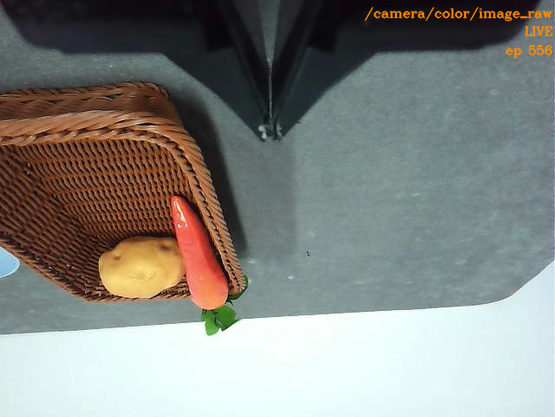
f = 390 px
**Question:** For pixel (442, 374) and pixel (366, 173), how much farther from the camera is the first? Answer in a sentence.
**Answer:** Seen from the camera, pixel (442, 374) lies further off than pixel (366, 173) by about 29.6 centimeters.

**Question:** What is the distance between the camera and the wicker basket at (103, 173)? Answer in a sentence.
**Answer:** The wicker basket at (103, 173) has a depth from the camera of 33.6 centimeters.

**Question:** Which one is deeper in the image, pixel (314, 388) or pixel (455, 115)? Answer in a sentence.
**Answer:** Seen from the camera, of pixel (455, 115) and pixel (314, 388) the further one is pixel (314, 388).

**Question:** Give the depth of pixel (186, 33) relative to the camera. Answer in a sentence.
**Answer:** From the lens, pixel (186, 33) is about 5.4 centimeters away.

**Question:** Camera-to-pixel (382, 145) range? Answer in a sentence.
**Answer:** The range from the camera to pixel (382, 145) is 32.8 centimeters.

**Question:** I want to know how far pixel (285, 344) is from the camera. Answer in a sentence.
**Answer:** Pixel (285, 344) is at a depth of 71.4 centimeters.

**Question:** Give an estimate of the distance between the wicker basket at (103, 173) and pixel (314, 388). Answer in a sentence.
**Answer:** distance from the wicker basket at (103, 173) to pixel (314, 388) is roughly 51.8 centimeters

